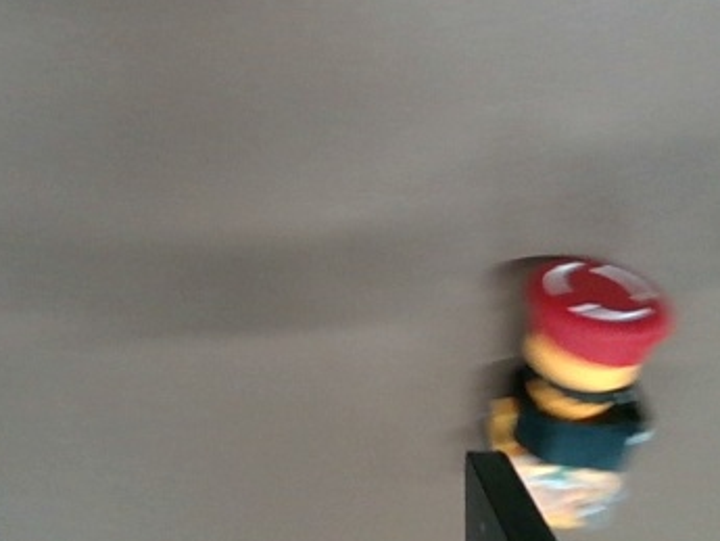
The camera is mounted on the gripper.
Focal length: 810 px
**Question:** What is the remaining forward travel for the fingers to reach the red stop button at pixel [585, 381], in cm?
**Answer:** 5.7 centimetres.

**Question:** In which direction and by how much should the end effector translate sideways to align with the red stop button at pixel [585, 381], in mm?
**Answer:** Probably 95 millimetres to the right.

